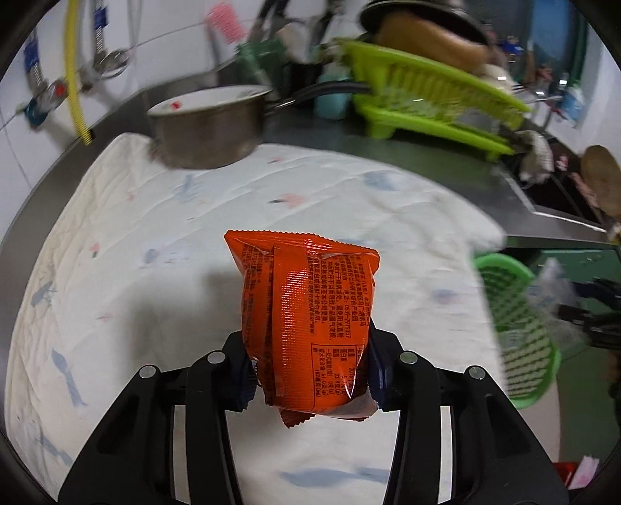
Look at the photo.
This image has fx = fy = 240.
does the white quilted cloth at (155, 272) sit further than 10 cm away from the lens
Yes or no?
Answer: yes
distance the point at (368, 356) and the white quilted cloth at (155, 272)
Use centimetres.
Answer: 21.8 cm or so.
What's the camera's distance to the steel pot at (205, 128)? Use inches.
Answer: Around 10.1 in.
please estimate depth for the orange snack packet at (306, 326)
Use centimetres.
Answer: That's 8.2 cm.
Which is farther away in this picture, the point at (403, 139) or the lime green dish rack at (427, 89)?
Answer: Probably the point at (403, 139).
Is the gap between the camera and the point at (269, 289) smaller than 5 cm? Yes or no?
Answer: no
